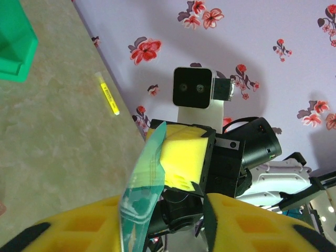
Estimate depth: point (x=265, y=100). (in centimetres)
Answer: 69.2 cm or so.
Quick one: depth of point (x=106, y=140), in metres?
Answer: Around 0.499 m.
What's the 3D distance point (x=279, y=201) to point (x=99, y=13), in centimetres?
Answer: About 79.0 cm.
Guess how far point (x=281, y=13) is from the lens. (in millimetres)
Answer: The depth is 636 mm.
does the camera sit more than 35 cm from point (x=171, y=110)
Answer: Yes.
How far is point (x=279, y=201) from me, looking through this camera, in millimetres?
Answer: It's 457 mm away.
